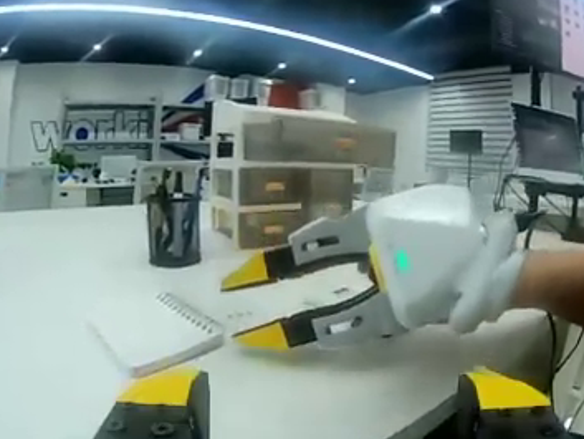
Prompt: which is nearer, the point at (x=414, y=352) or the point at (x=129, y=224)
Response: The point at (x=414, y=352).

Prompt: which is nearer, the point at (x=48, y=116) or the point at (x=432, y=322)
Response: The point at (x=432, y=322).

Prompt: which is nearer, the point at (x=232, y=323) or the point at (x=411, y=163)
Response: The point at (x=232, y=323).

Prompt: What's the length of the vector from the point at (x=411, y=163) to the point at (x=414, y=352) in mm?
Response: 5702 mm.

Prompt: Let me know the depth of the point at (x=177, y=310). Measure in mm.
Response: 316 mm.

